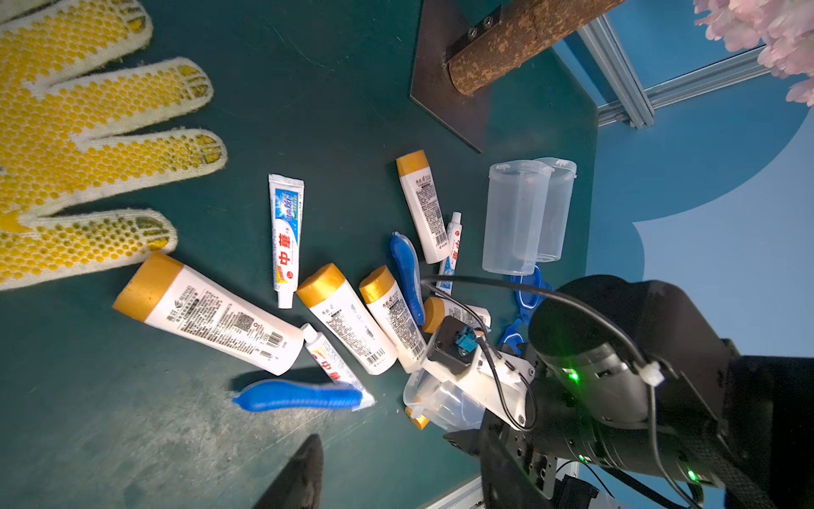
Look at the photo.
the dark base plate seen at column 441, row 106 along-axis distance ahead of gripper = 13 inches
the dark base plate seen at column 441, row 106 sideways distance from gripper = Right: 2 inches
the dark base plate seen at column 441, row 106 vertical misalignment, end effector frame = Up: 4 inches
